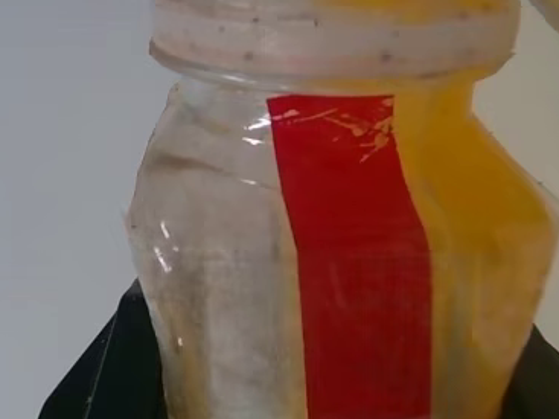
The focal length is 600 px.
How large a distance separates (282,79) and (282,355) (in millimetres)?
29

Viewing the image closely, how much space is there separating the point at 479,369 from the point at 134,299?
0.135 ft

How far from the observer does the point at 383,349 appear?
2.43 inches

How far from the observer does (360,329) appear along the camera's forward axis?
0.201 feet

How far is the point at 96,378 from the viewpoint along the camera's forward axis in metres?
0.065

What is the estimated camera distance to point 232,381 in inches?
2.54

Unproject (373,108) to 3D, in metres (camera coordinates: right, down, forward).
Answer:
(0.011, -0.011, 0.068)

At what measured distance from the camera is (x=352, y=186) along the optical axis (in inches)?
2.59

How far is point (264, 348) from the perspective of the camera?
0.063 m

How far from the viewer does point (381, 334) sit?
0.201ft

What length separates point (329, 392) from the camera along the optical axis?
0.063 m

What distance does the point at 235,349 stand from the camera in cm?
6.4

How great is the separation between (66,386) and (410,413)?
3.7 centimetres

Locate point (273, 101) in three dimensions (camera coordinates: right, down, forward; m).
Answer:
(0.000, -0.011, 0.062)

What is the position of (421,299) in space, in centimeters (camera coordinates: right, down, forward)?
(1.4, 0.9, 6.1)
